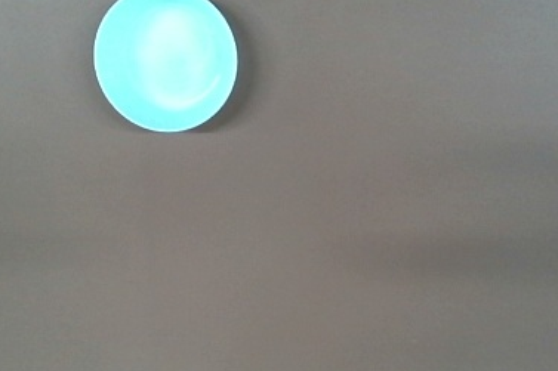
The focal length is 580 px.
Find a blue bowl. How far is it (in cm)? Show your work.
Location: (166, 48)
Edges: (93, 57), (236, 57)
Apparent size = 236 - 93 = 143 px
True size: about 11.9 cm
Distance = focal length * true size / apparent size = 580 * 11.9 / 143 = 48.3 cm
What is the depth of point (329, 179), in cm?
54.3
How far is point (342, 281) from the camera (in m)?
0.572
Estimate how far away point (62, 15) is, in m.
0.509
